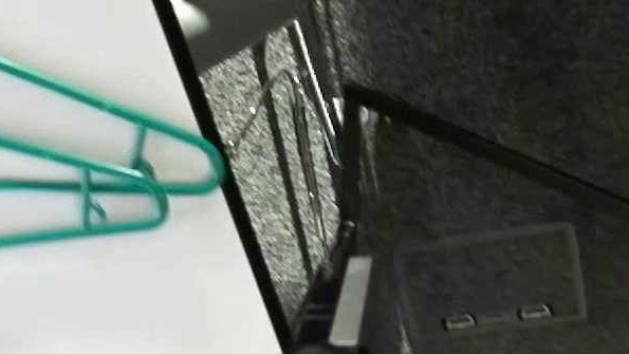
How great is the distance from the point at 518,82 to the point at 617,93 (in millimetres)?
170

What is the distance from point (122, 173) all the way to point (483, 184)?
33.93 inches

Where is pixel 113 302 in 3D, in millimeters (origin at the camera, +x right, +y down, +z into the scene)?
(-154, 99, 601)

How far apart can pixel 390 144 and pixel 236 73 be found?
295 mm

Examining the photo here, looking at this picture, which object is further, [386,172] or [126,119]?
[386,172]

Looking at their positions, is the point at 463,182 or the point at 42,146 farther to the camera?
the point at 463,182

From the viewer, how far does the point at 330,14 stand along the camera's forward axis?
123.3cm

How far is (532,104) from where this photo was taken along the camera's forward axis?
3.965 ft

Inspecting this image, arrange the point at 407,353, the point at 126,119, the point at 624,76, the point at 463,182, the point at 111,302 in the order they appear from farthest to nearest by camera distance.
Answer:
the point at 407,353 → the point at 463,182 → the point at 624,76 → the point at 111,302 → the point at 126,119

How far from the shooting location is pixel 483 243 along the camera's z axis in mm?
1330

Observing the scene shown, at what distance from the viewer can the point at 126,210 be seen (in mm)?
565

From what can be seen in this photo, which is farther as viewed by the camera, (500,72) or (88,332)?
(500,72)

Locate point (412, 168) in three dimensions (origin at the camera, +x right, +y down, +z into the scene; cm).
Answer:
(18.0, -1.6, 130.4)

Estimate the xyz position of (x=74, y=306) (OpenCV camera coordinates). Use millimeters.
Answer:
(-186, 104, 611)

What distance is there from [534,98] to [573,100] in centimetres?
6.7

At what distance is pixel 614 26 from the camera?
1.129 meters

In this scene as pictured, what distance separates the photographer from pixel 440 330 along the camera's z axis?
141.7cm

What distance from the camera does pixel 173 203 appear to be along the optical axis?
55.6 centimetres

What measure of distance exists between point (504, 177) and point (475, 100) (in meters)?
0.154

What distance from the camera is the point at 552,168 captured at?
3.723 ft

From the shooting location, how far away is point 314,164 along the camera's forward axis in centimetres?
133.5

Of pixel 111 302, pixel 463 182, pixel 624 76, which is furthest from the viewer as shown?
pixel 463 182

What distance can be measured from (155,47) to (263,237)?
36.27 inches
